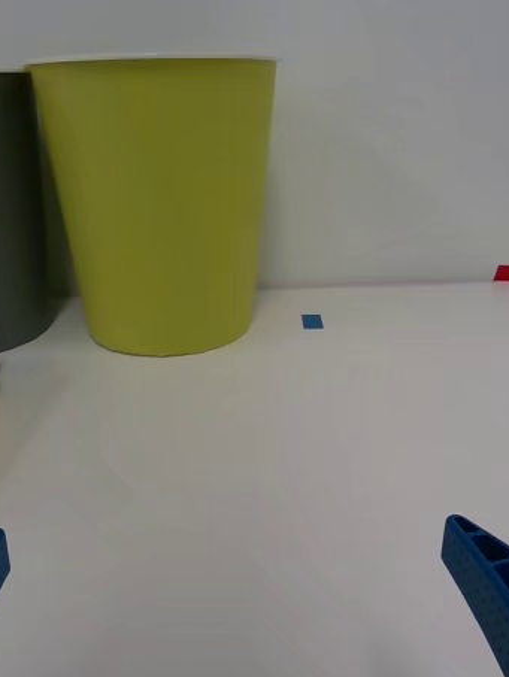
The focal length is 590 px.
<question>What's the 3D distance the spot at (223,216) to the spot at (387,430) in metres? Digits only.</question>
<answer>0.207</answer>
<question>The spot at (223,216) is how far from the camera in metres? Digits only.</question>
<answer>0.466</answer>
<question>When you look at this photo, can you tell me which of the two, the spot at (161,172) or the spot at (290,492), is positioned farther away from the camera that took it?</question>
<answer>spot at (161,172)</answer>
